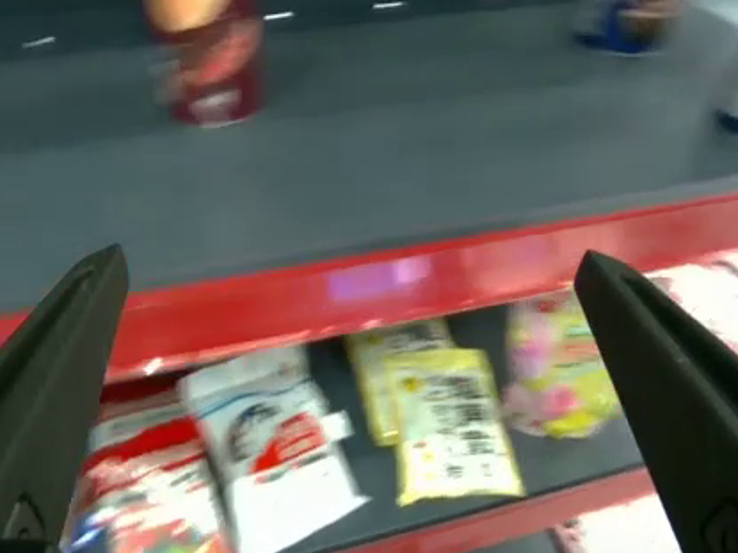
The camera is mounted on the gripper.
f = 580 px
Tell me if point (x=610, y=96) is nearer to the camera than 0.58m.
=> yes
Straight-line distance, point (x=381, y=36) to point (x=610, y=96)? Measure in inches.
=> They're about 7.5in apart.
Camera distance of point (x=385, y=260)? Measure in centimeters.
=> 29.0cm.
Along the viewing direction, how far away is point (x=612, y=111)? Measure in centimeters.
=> I'd say 40.9cm.
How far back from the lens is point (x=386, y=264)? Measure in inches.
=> That's 11.5in.
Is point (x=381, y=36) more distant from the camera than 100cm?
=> no
